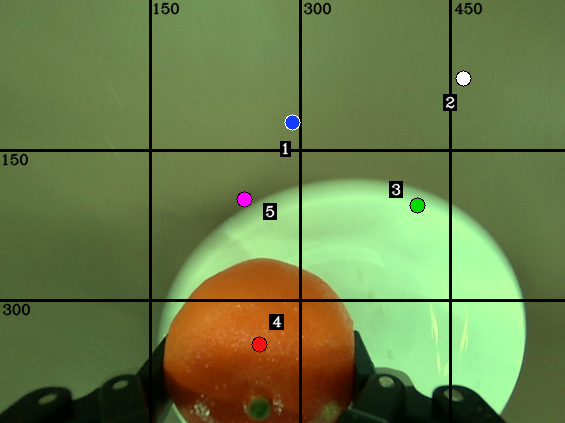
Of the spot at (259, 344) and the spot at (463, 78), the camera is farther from the spot at (463, 78).
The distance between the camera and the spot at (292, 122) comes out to 21.5 centimeters.
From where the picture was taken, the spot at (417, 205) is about 23.0 centimeters away.
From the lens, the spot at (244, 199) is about 22.7 centimeters away.
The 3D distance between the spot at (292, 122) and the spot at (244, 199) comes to 5.9 centimeters.
